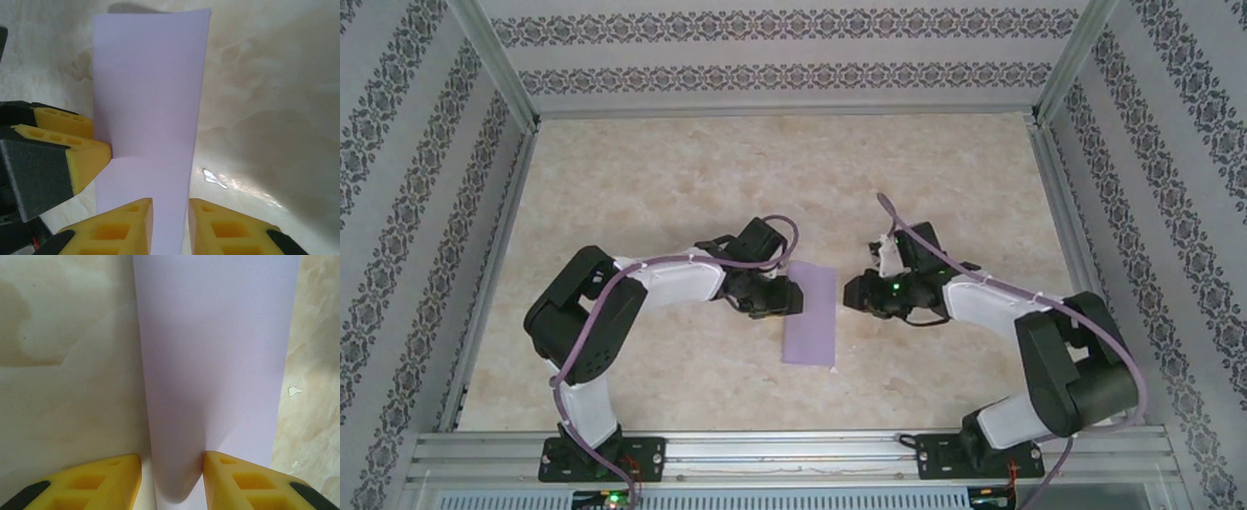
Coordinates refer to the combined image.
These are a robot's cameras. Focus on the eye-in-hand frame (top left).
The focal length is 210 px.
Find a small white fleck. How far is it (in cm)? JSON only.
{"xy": [212, 179], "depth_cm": 12.0}
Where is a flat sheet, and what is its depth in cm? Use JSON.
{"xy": [149, 90], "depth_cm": 14.2}
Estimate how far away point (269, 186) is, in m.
0.099
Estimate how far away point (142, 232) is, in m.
0.063
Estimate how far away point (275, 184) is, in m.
0.097
